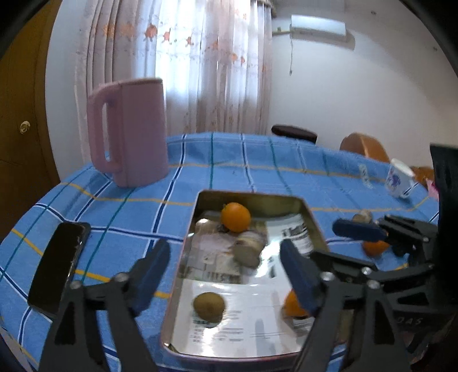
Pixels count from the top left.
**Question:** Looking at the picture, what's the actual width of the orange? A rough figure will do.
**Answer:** 42 mm

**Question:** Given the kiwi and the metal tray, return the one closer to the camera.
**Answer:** the kiwi

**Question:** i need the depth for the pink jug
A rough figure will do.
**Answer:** 270 mm

